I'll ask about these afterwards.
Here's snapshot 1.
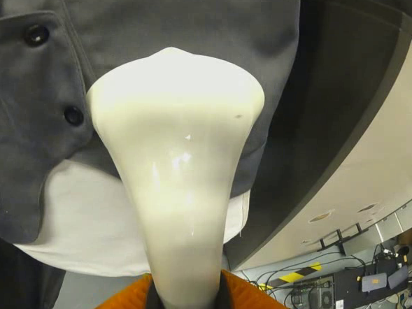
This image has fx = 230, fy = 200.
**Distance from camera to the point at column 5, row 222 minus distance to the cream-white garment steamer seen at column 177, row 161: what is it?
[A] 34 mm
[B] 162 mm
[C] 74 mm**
[C]

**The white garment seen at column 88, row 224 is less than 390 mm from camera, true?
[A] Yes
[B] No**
[A]

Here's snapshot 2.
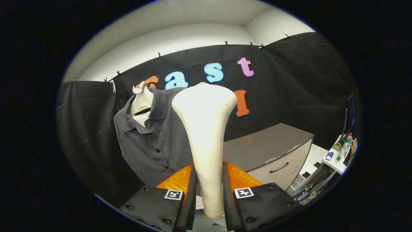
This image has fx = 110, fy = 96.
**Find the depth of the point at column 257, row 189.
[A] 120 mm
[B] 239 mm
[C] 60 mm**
[C]

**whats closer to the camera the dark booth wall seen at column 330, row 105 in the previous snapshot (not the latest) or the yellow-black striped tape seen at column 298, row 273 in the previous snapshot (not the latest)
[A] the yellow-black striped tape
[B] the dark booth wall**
[B]

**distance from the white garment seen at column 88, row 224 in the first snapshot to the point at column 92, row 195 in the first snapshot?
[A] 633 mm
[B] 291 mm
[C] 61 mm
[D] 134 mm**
[C]

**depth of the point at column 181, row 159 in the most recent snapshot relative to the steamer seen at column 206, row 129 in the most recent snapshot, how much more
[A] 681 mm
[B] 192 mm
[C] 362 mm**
[C]

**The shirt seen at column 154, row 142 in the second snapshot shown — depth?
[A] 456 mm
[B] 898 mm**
[A]

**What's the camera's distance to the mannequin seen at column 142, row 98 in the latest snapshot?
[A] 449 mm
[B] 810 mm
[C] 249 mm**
[A]

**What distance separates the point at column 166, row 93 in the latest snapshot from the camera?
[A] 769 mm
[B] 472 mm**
[B]

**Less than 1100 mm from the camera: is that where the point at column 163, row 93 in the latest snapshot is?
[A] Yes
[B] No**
[A]

